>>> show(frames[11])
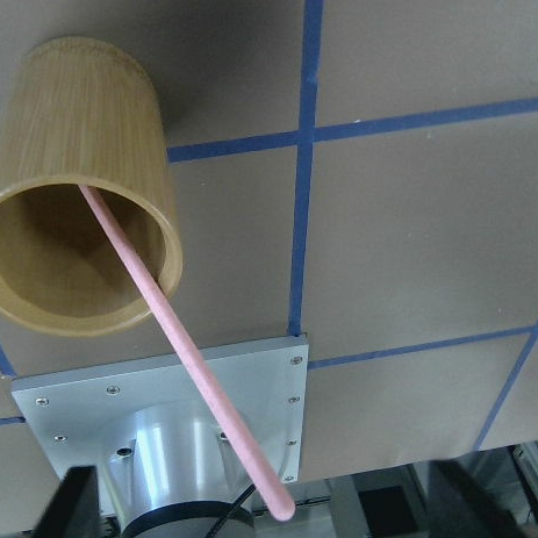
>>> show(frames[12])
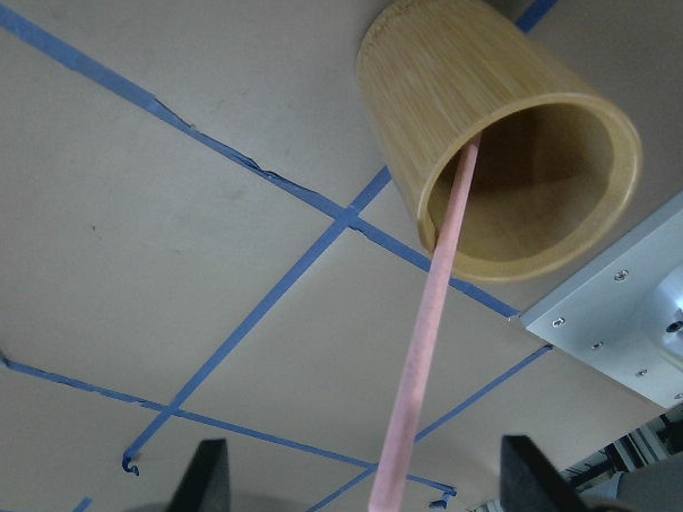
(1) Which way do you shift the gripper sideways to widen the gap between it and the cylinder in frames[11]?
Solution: right
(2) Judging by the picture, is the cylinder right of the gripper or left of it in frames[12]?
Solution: right
